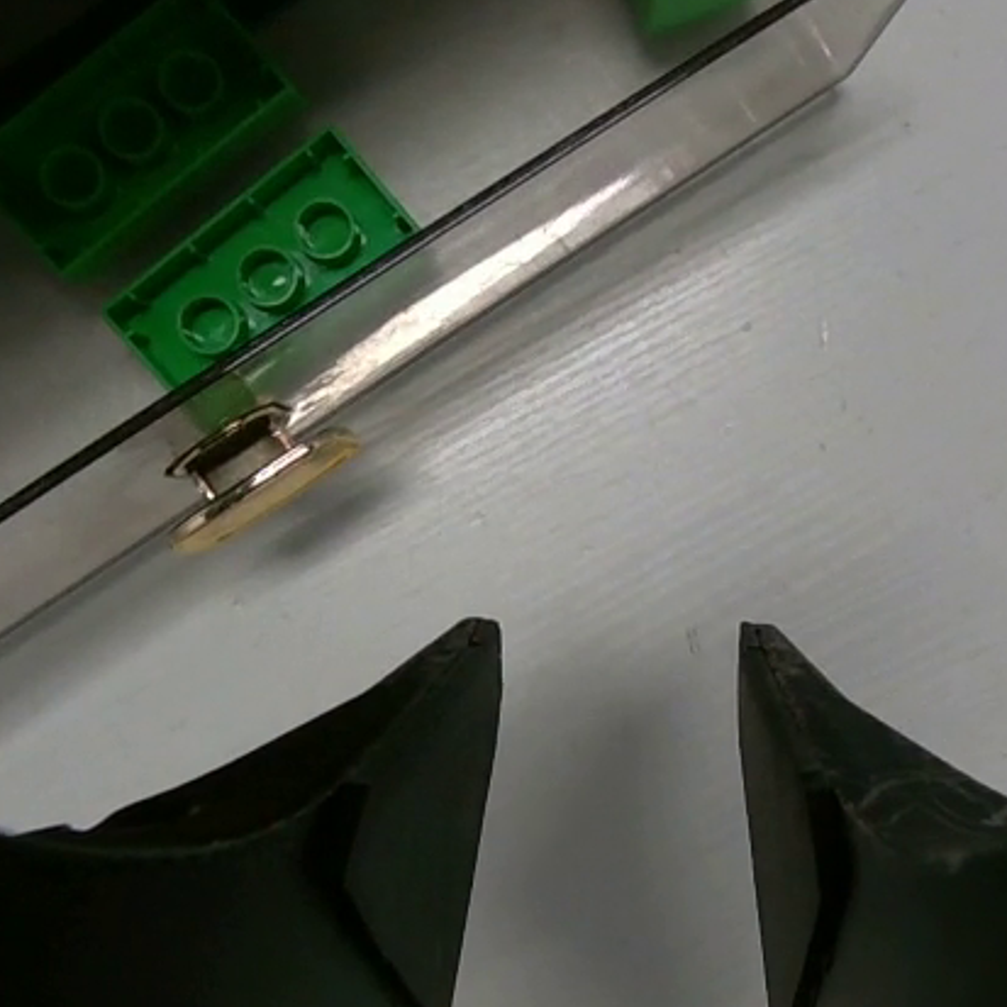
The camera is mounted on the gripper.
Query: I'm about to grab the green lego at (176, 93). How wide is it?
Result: To grasp the green lego at (176, 93), the gripper must open about 3.4 centimetres.
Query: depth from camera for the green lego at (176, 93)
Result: Seen from the camera, the green lego at (176, 93) lies at a depth of 20.3 centimetres.
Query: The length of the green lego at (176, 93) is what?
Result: From one end to the other, the green lego at (176, 93) is roughly 6.3 centimetres.
